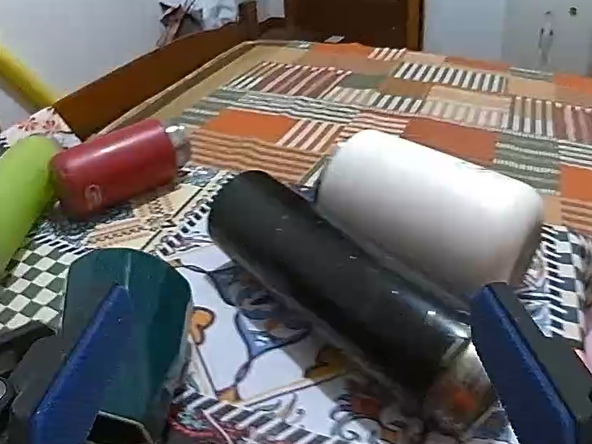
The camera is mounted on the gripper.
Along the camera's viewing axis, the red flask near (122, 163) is 40 centimeters out.
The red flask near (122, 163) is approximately 6 centimeters in width.
